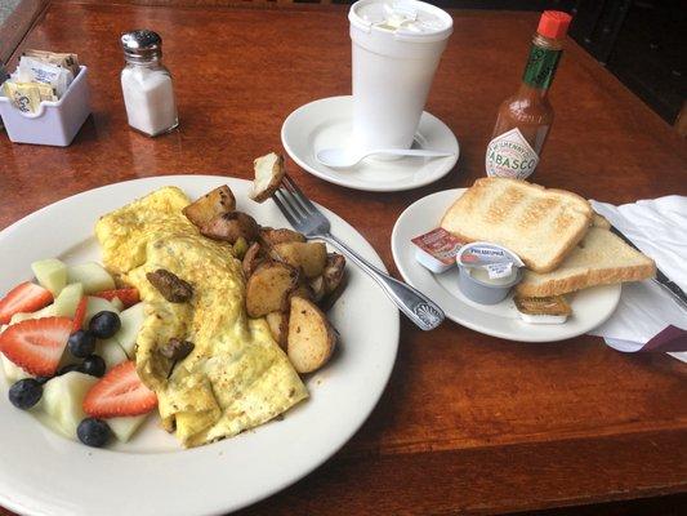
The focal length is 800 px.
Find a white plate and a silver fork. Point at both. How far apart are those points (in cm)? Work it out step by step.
White plate: pixel (474, 312), depth ≈ 54.5 cm
Silver fork: pixel (321, 231), depth ≈ 58.5 cm
Difference across the image ≈ 12.0 cm
Depth difference = 58.5 − 54.5 = 4.0 cm
Straight-line distance = √(difference across the image² + depth difference²) = √(12.0² + 4.0²) = 12.6 cm
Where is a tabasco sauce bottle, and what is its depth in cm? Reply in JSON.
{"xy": [529, 105], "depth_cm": 63.0}
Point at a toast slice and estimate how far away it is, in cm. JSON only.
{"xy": [521, 219], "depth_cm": 61.8}
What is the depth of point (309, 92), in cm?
78.3
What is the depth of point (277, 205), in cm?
60.7
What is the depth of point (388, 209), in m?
0.645
